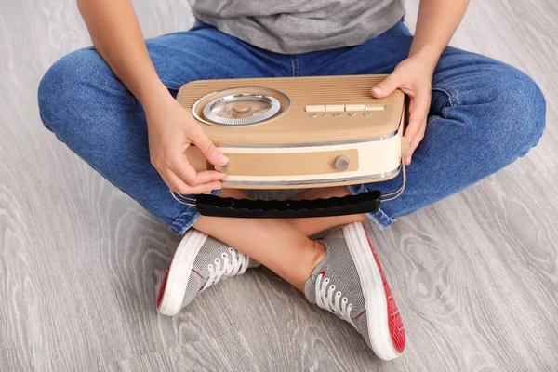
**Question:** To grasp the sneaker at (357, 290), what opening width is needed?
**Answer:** Probably around 0.09 m.

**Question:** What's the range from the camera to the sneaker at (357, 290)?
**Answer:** The sneaker at (357, 290) sits about 1.40 m away.

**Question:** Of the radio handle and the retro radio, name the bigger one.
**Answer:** bigger is the retro radio

